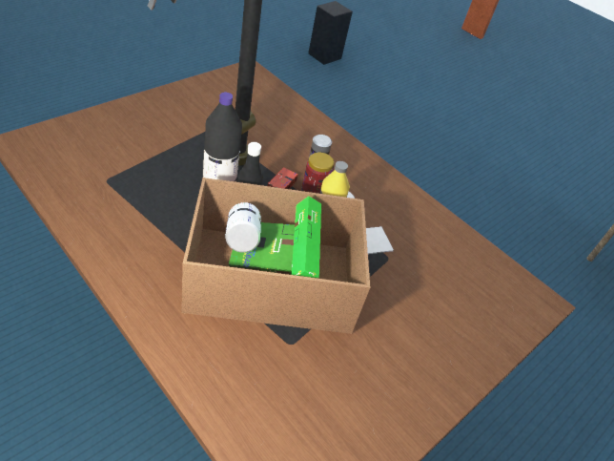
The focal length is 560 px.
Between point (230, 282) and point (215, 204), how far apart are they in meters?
0.26

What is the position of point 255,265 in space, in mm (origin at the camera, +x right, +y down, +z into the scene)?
(-114, 78, 1249)

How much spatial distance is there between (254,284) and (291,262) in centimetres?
12.2

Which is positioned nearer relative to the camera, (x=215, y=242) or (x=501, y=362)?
(x=501, y=362)

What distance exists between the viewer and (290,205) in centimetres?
133.9

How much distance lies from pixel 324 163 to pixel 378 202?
0.711ft

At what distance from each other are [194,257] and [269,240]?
17.5 centimetres

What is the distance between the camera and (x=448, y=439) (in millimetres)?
1980

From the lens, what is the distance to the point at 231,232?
1181mm

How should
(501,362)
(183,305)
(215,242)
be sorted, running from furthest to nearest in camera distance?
1. (215,242)
2. (501,362)
3. (183,305)

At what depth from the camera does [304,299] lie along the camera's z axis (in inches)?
46.59

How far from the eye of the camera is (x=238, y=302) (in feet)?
3.93

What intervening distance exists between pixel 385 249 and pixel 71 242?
77.5cm

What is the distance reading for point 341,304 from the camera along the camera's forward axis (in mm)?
1194

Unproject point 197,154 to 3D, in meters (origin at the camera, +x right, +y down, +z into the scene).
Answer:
(-0.315, -0.219, 1.601)

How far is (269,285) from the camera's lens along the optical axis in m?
1.15

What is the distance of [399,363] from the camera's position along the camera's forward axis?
1242 millimetres

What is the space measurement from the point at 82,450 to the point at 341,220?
3.650 ft

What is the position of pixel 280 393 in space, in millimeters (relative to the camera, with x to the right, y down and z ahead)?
(-54, 328, 1144)

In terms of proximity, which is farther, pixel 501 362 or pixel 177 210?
pixel 177 210

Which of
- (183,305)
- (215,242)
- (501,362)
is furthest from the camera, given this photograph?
(215,242)

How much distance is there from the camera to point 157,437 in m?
1.81

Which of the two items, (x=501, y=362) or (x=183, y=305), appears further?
(x=501, y=362)
